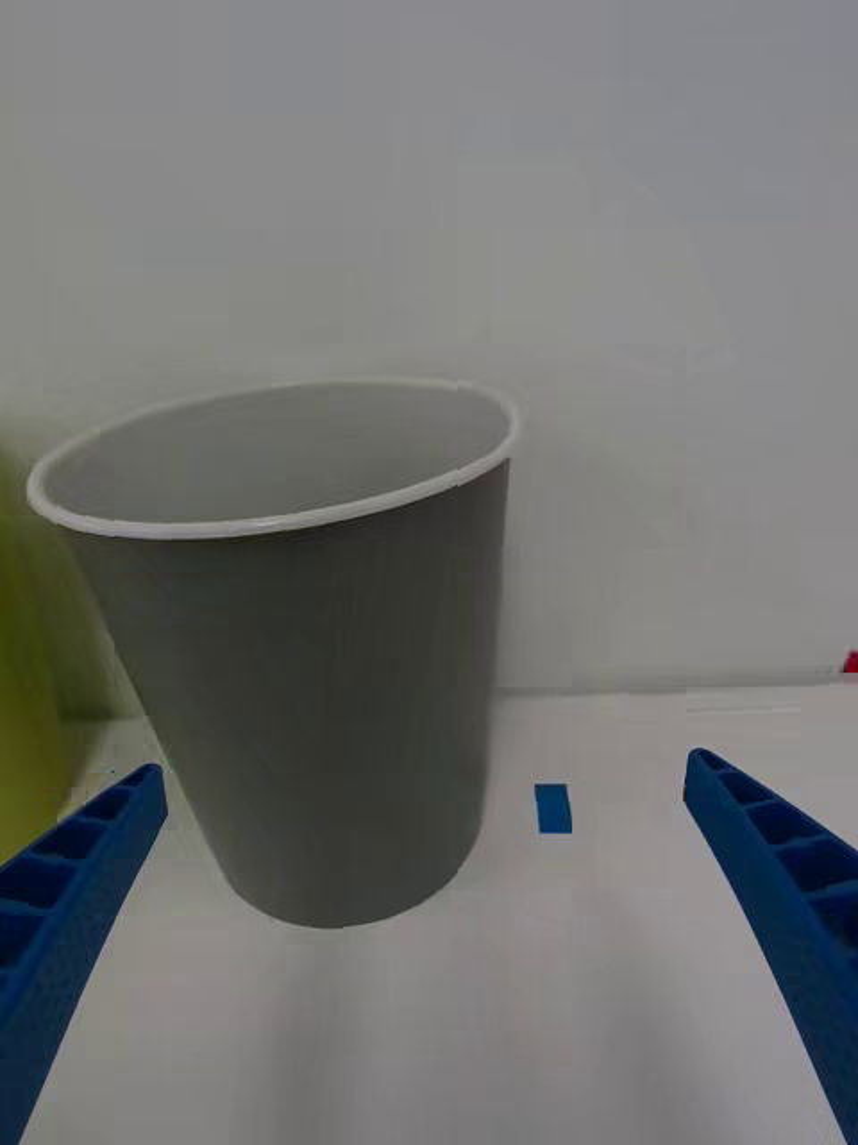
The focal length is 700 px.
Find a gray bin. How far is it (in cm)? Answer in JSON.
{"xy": [313, 627], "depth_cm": 24.5}
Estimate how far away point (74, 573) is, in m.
0.462
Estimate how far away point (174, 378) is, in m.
0.397
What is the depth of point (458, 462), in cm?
37.1
